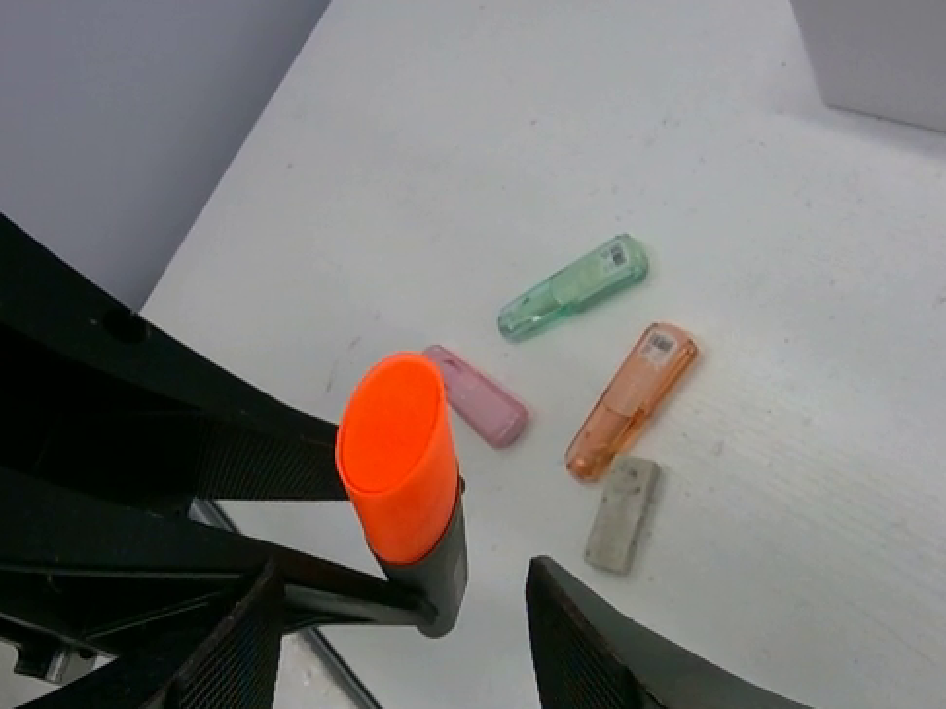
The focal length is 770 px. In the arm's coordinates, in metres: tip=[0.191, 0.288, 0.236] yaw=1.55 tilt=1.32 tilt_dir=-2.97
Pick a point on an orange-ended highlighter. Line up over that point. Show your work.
Orange-ended highlighter: pixel (394, 441)
Spot straight below the gripper: (729, 669)
Offset right in the image: about 0.020 m (measured in the arm's xy plane; from this camera angle, the point appears left of the landing spot)
Offset up in the image: about 0.009 m
Image right, in the arm's axes = (cos(yaw), sin(yaw)) = (cos(1.55), sin(1.55)) = (0.021, 1.000)
Image up, in the arm's axes = (-sin(yaw), cos(yaw)) = (-1.000, 0.021)
Move = offset right * image right + offset up * image up = 0.020 * (0.021, 1.000) + 0.009 * (-1.000, 0.021) = (-0.009, 0.020) m
Target = tip + move = (0.191, 0.288) + (-0.009, 0.020) = (0.182, 0.308) m
Length of the move = sqrt((-0.009)^2 + 0.020^2) = 0.022 m
Lined up before moving (within 0.02 m)? 0.022 >= 0.02, so no
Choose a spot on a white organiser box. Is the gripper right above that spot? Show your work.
White organiser box: pixel (927, 57)
Spot straight below the gripper: (729, 669)
Offset right in the image: about 0.122 m
Offset up in the image: about 0.215 m
Image right, in the arm's axes = (cos(yaw), sin(yaw)) = (cos(1.55), sin(1.55)) = (0.021, 1.000)
Image up, in the arm's axes = (-sin(yaw), cos(yaw)) = (-1.000, 0.021)
Move = offset right * image right + offset up * image up = 0.122 * (0.021, 1.000) + 0.215 * (-1.000, 0.021) = (-0.212, 0.127) m
Target = tip + move = (0.191, 0.288) + (-0.212, 0.127) = (-0.021, 0.415) m
Length of the move = sqrt((-0.212)^2 + 0.127^2) = 0.247 m
Lined up (within 0.02 m)? 0.247 >= 0.02, so no
